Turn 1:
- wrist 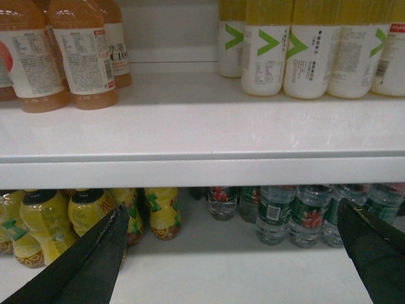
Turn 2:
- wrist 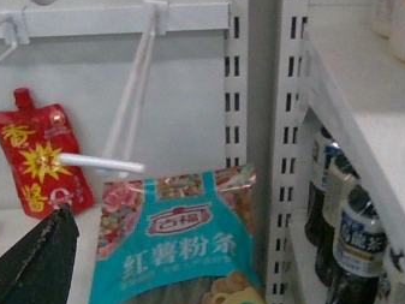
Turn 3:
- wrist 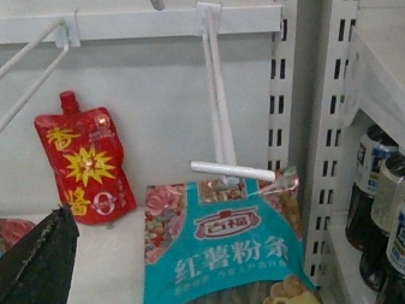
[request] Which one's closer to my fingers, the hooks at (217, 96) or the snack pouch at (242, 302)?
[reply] the hooks
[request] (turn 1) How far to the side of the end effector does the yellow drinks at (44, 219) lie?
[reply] left 25.6 cm
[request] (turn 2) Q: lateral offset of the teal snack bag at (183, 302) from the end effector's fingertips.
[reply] left 5.0 cm
